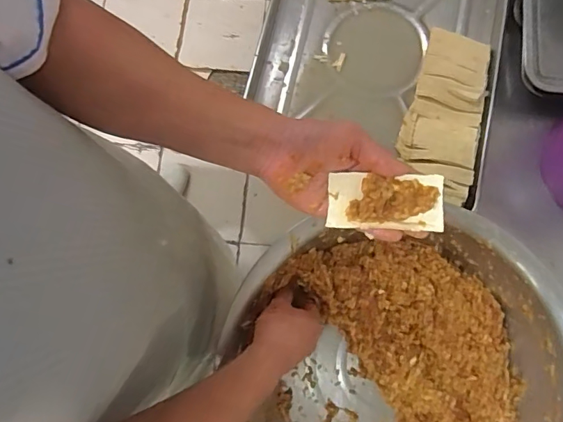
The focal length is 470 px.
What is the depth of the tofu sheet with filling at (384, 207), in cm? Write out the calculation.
Endpoints: (328, 201), (443, 204)
Real size ≈ 11.3 cm
Apparent size = √((443 - 328)² + (204 - 201)²) = 115 px
Distance = focal length · real size / apparent size = 470 · 11.3 / 115 = 46.2 cm
